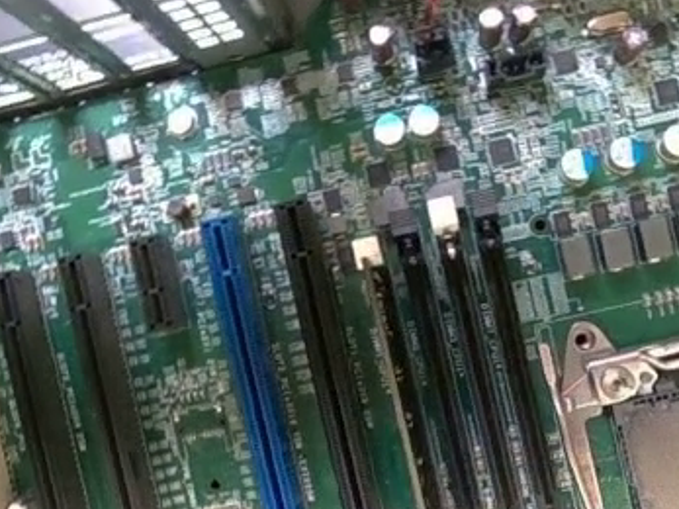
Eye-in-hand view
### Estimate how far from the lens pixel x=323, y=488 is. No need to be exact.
8 inches

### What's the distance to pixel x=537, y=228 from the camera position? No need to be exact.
8 inches

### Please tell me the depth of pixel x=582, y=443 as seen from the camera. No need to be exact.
8 inches

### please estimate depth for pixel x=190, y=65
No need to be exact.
9 inches

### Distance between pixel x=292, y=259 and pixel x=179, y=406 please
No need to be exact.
2 inches

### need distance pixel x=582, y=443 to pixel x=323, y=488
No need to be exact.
3 inches

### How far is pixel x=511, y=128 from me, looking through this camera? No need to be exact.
8 inches

